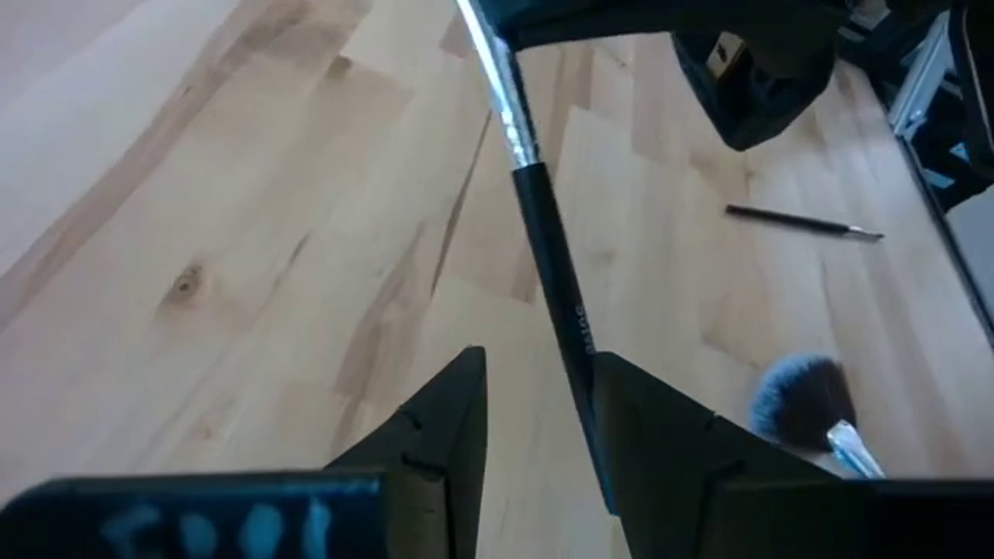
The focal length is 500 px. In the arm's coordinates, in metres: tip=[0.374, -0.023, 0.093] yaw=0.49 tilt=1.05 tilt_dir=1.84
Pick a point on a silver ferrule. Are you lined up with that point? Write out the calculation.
Silver ferrule: at (850, 451)
Where the gripper would land if it went straight down: (449, 477)
Offset right in the picture ≈ 0.182 m
Offset up in the picture ≈ 0.027 m
Picture right, in the arm's axes = (cos(yaw), sin(yaw)) = (cos(0.49), sin(0.49)) = (0.882, 0.471)
Picture up, in the arm's axes = (-sin(yaw), cos(yaw)) = (-0.471, 0.882)
Move = offset right * picture right + offset up * picture up = 0.182 * (0.882, 0.471) + 0.027 * (-0.471, 0.882) = (0.148, 0.110) m
Target = tip + move = (0.374, -0.023) + (0.148, 0.110) = (0.522, 0.087) m
Length of the move = sqrt(0.148^2 + 0.110^2) = 0.184 m
Lined up (within 0.02 m)? 0.184 >= 0.02, so no
